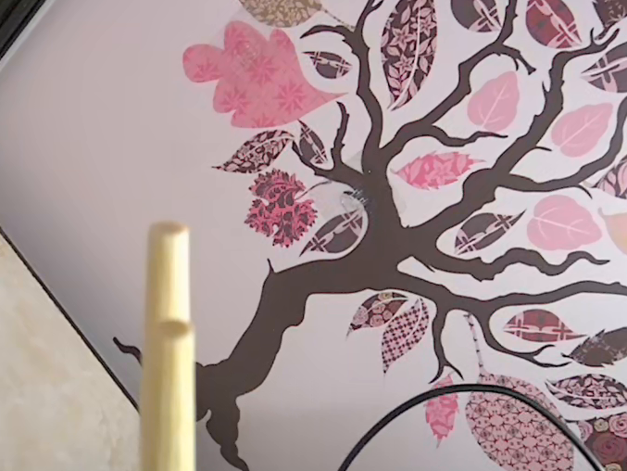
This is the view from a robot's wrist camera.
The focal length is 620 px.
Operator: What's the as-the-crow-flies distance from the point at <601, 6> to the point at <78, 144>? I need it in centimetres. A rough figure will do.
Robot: About 58 centimeters
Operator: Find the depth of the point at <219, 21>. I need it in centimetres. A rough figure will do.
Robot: About 75 centimeters
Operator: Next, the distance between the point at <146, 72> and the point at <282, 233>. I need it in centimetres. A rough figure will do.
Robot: About 25 centimeters
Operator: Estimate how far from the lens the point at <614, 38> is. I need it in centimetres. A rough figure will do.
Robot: About 73 centimeters
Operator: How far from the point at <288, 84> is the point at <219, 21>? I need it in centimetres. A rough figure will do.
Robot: About 11 centimeters
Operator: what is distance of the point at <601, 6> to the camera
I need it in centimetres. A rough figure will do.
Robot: About 72 centimeters
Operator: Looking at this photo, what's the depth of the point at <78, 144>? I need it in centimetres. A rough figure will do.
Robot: About 78 centimeters
